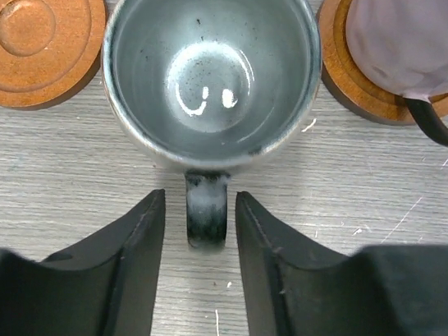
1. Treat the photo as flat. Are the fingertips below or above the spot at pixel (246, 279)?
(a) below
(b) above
b
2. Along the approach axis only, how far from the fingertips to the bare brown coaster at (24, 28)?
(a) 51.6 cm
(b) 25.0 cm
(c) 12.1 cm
c
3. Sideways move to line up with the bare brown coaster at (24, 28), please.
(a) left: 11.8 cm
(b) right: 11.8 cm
a
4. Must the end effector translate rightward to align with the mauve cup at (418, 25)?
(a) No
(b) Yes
b
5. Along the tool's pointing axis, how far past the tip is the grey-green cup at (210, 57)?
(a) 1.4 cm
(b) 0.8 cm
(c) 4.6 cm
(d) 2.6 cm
c
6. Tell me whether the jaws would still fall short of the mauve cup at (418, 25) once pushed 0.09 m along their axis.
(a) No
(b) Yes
a
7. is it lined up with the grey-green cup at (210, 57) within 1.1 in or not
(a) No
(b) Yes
a
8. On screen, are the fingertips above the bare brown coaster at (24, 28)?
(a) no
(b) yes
a
